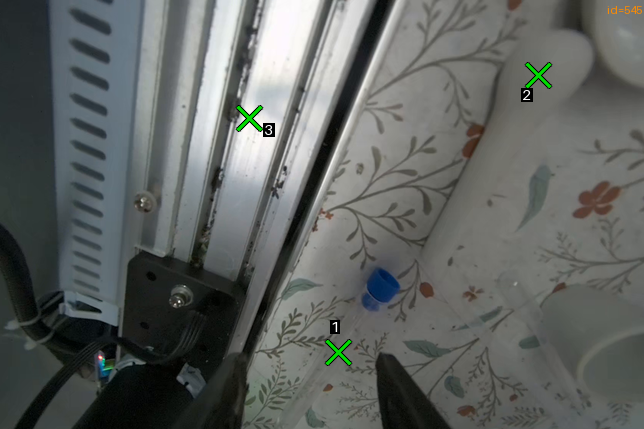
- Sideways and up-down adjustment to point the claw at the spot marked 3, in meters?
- left 0.027 m and up 0.074 m
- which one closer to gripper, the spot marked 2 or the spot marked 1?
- the spot marked 1
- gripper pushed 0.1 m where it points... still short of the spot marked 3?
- no
